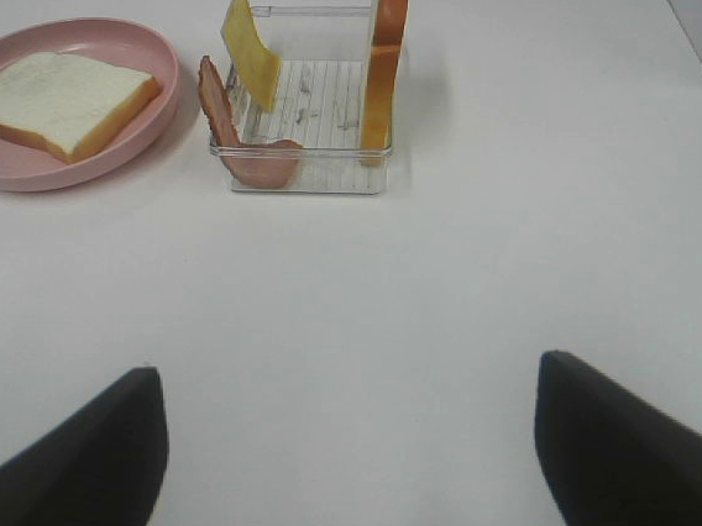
Judging from the image, how far is the spot at (417, 519) from the spot at (624, 125) (centimeters)? Round it. Format: JSON -> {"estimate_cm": 36}
Distance of the spot at (624, 125) from the lens (centimeters)? Round it. Format: JSON -> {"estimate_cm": 51}
Less than 20 cm between the lens and the spot at (226, 415)? Format: JSON -> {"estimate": false}
How far is the spot at (648, 212) from me, looking through this camera (centimeters)? Round it. Format: JSON -> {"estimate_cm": 45}
Assess if the spot at (417, 519) is at a larger distance from the camera than the spot at (142, 105). Format: JSON -> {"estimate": false}
